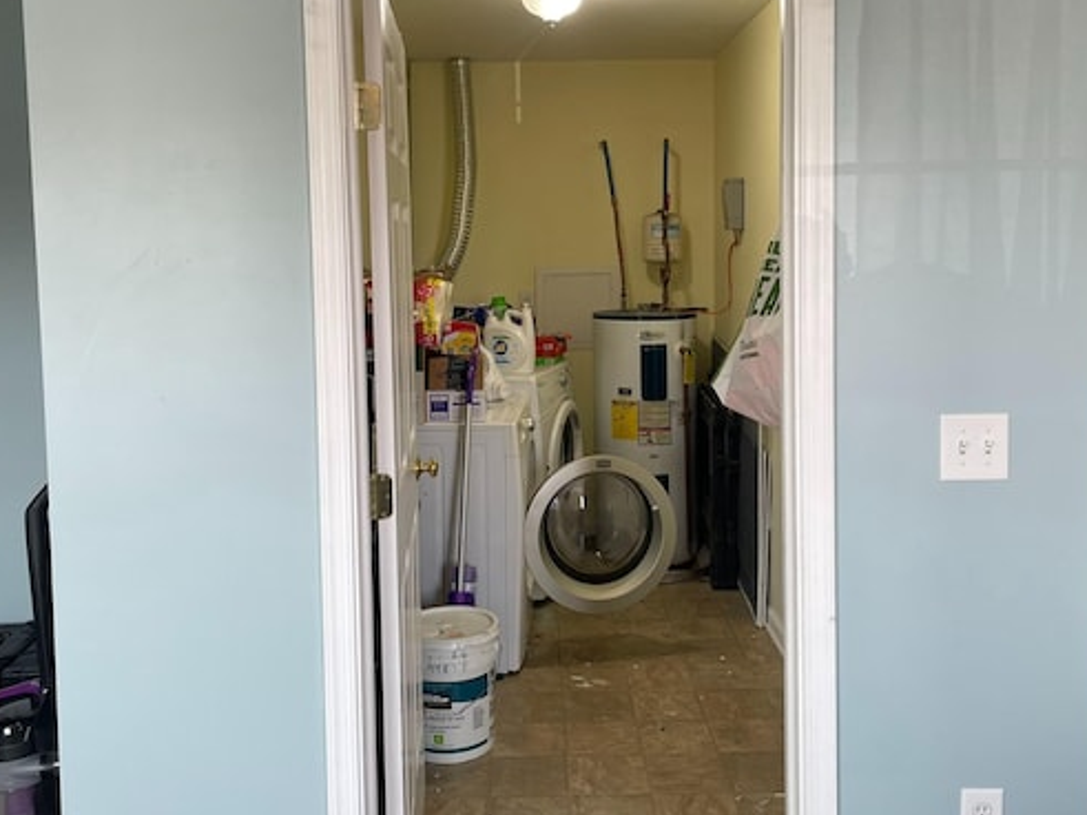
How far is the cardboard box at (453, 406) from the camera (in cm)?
350.0
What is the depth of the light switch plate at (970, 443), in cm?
185.9
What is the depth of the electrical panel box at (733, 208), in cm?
448.8
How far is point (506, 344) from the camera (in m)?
3.930
